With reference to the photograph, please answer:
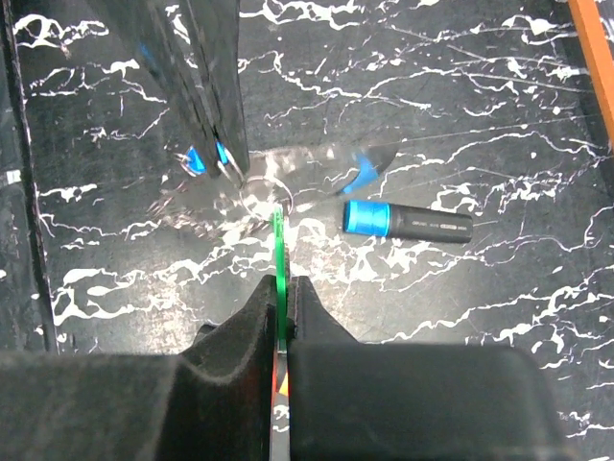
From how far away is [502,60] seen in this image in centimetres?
37.0

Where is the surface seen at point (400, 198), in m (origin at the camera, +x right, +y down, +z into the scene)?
(0.078, -0.027, 0.347)

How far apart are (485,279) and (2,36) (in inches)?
17.13

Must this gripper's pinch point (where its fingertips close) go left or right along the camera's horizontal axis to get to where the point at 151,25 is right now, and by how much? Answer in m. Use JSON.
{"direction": "left", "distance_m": 0.027}

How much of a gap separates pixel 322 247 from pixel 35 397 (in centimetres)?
30.7

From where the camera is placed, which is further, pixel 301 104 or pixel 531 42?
pixel 531 42

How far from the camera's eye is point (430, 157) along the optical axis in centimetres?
35.3

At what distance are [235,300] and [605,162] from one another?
1.144ft

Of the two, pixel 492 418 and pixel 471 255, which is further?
pixel 471 255

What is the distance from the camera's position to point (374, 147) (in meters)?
0.349

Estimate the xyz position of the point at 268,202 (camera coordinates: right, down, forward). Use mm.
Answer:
(-31, -23, 335)

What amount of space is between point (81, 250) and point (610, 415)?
0.455 m

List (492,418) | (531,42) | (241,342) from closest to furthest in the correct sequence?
1. (492,418)
2. (241,342)
3. (531,42)

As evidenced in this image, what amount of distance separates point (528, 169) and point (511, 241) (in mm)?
66

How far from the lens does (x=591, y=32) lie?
0.359m

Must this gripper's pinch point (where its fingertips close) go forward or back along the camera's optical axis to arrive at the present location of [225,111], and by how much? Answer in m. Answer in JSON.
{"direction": "back", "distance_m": 0.034}

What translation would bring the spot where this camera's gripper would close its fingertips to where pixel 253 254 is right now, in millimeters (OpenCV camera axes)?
(-35, 0, 180)

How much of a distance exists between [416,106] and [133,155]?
237 mm

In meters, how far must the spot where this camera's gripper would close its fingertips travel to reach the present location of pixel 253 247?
0.184

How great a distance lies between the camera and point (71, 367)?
0.107 ft

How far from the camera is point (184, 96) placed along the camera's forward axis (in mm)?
107

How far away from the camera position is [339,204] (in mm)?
341

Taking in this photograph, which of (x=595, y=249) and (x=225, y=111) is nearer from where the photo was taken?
(x=225, y=111)

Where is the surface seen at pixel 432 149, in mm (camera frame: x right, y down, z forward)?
(107, -69, 354)

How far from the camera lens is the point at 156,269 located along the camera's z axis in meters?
0.320

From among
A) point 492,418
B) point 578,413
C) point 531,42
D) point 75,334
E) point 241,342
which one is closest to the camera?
point 492,418

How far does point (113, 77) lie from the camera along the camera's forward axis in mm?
331
